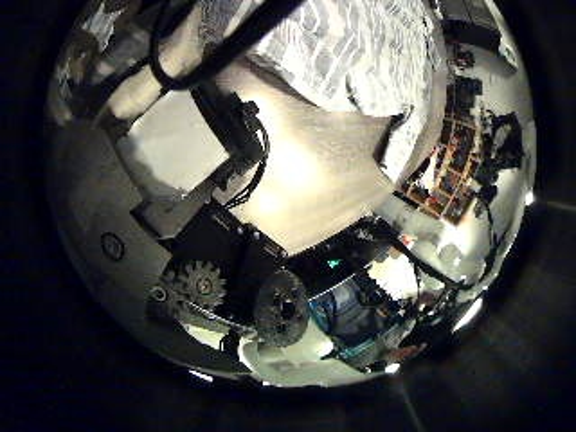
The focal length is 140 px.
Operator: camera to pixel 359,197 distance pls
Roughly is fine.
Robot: 23cm
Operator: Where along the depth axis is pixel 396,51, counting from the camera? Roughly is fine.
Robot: 14cm
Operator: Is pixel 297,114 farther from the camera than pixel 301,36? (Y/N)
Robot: Y
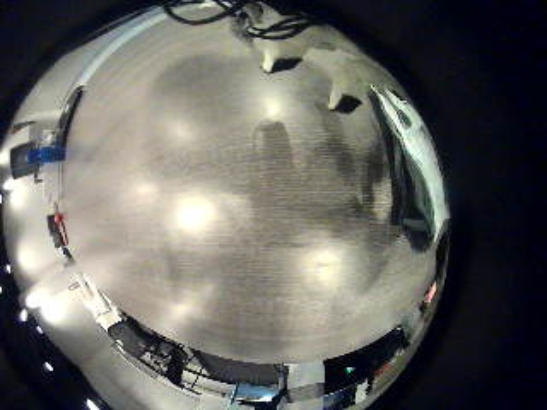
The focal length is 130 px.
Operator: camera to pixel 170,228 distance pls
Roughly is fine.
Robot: 12cm
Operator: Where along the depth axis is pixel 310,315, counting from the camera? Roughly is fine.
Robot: 10cm
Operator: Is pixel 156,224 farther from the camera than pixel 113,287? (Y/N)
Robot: N
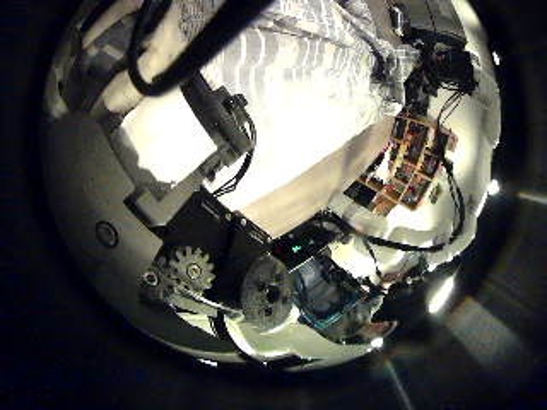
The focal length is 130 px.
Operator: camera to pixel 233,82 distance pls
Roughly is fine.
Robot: 13cm
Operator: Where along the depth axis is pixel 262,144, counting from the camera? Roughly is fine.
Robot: 17cm
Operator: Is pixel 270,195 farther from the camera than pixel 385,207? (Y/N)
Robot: N
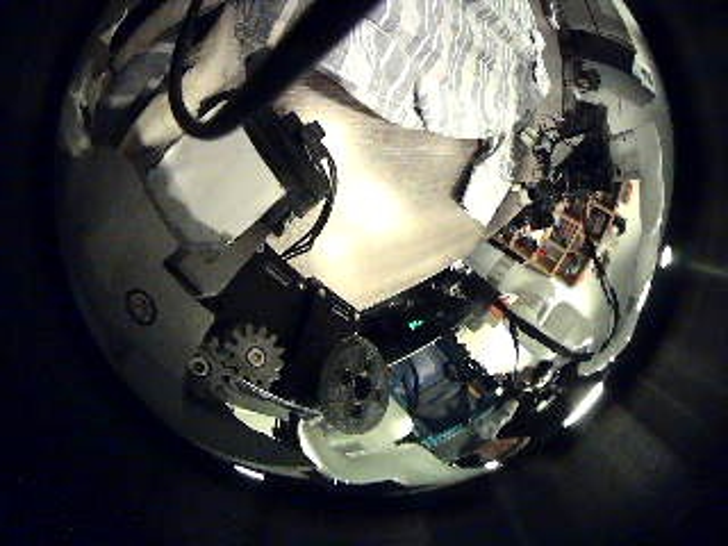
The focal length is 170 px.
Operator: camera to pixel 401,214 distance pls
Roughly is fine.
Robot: 20cm
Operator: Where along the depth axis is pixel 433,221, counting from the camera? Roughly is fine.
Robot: 23cm
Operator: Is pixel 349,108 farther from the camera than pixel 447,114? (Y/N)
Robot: N
